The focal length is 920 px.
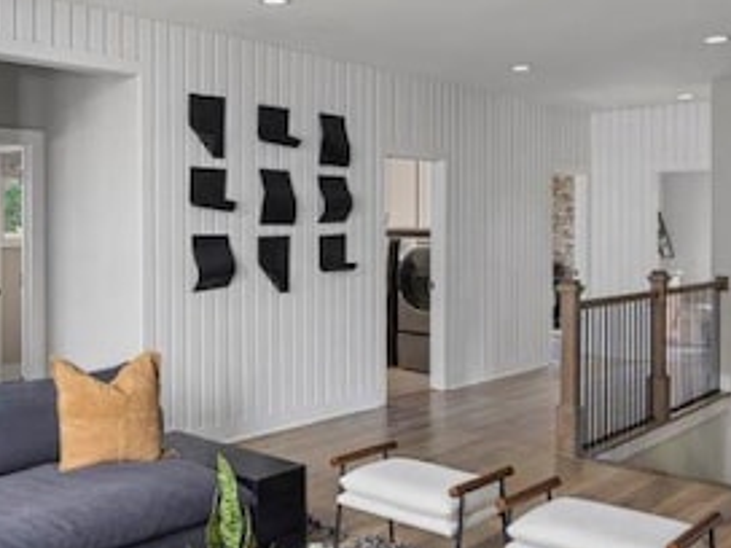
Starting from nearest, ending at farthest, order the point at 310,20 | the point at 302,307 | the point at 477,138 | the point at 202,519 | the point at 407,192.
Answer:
the point at 202,519
the point at 310,20
the point at 302,307
the point at 477,138
the point at 407,192

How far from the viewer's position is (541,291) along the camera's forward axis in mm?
9133

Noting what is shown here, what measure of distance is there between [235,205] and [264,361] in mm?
1068

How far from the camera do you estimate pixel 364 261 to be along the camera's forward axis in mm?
6973

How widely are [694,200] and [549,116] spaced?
9.55ft

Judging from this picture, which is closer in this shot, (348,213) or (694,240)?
(348,213)

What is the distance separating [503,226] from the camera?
860 centimetres

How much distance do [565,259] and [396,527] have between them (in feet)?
28.3

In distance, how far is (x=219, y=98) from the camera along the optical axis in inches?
228

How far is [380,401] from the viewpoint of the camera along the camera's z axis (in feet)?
23.6

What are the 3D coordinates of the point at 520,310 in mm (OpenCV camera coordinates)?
(1462, 361, 8896)

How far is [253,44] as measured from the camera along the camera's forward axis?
6.02m

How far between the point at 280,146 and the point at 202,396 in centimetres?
175

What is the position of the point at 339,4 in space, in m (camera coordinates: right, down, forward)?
(-0.15, -1.45, 5.08)

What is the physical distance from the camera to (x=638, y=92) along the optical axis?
8493mm

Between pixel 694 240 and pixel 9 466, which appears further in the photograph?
pixel 694 240

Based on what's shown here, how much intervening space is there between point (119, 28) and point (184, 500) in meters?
2.96

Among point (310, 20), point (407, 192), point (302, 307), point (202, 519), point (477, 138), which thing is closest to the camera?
point (202, 519)

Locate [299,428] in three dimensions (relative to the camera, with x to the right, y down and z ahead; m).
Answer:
(-0.47, 1.09, 6.36)

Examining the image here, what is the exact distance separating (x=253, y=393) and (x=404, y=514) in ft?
8.97

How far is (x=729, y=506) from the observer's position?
4691mm

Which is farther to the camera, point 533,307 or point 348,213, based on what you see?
point 533,307

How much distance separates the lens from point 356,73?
6828 mm
